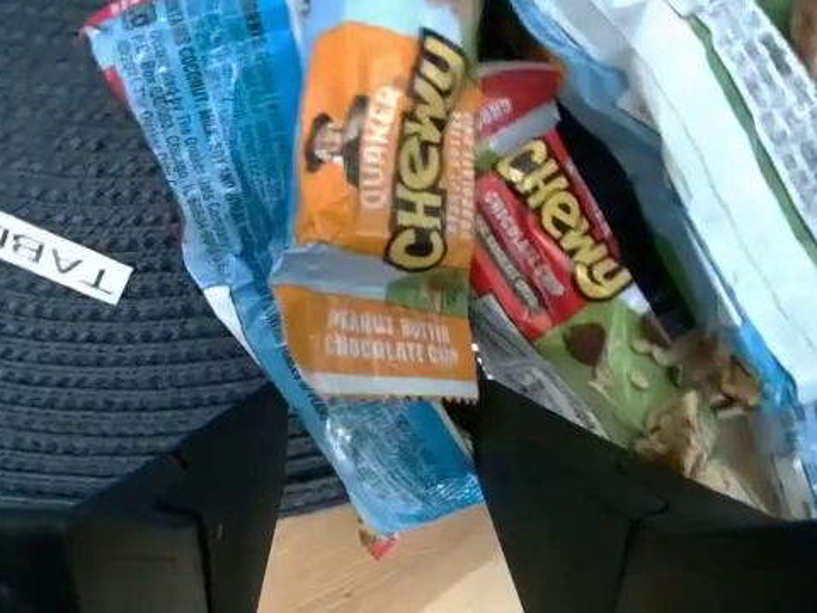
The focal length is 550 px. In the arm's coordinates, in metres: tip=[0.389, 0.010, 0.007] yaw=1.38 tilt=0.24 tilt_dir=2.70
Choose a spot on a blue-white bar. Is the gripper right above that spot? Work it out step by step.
Blue-white bar: at (201, 120)
Going straight down, the gripper lands at: (383, 408)
Gap right in the picture ~ -0.031 m
Gap up in the picture ~ 0.052 m
Picture right, in the arm's axes = (cos(yaw), sin(yaw)) = (cos(1.38), sin(1.38)) = (0.190, 0.982)
Picture up, in the arm's axes = (-sin(yaw), cos(yaw)) = (-0.982, 0.190)
Move = gap right * picture right + gap up * picture up = -0.031 * (0.190, 0.982) + 0.052 * (-0.982, 0.190) = (-0.057, -0.021) m
New position = tip + move = (0.389, 0.010) + (-0.057, -0.021) = (0.332, -0.011) m
Distance to move = sqrt((-0.057)**2 + (-0.021)**2) = 0.061 m
Lined up (within 0.02 m)? 0.061 >= 0.02, so no
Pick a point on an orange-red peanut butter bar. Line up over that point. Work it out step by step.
Orange-red peanut butter bar: at (378, 240)
Going straight down, the gripper lands at: (383, 408)
Gap right in the picture ~ -0.004 m
Gap up in the picture ~ 0.033 m
Picture right, in the arm's axes = (cos(yaw), sin(yaw)) = (cos(1.38), sin(1.38)) = (0.190, 0.982)
Picture up, in the arm's axes = (-sin(yaw), cos(yaw)) = (-0.982, 0.190)
Move = gap right * picture right + gap up * picture up = -0.004 * (0.190, 0.982) + 0.033 * (-0.982, 0.190) = (-0.033, 0.002) m
New position = tip + move = (0.389, 0.010) + (-0.033, 0.002) = (0.356, 0.012) m
Distance to move = sqrt((-0.033)**2 + 0.002**2) = 0.033 m
Lined up already (within 0.02 m)? 0.033 >= 0.02, so no
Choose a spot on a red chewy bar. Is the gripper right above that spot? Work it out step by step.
Red chewy bar: at (550, 223)
Going straight down, the gripper lands at: (383, 408)
Gap right in the picture ~ 0.029 m
Gap up in the picture ~ 0.036 m
Picture right, in the arm's axes = (cos(yaw), sin(yaw)) = (cos(1.38), sin(1.38)) = (0.190, 0.982)
Picture up, in the arm's axes = (-sin(yaw), cos(yaw)) = (-0.982, 0.190)
Move = gap right * picture right + gap up * picture up = 0.029 * (0.190, 0.982) + 0.036 * (-0.982, 0.190) = (-0.030, 0.035) m
New position = tip + move = (0.389, 0.010) + (-0.030, 0.035) = (0.359, 0.045) m
Distance to move = sqrt((-0.030)**2 + 0.035**2) = 0.046 m
Lined up (within 0.02 m)? 0.046 >= 0.02, so no
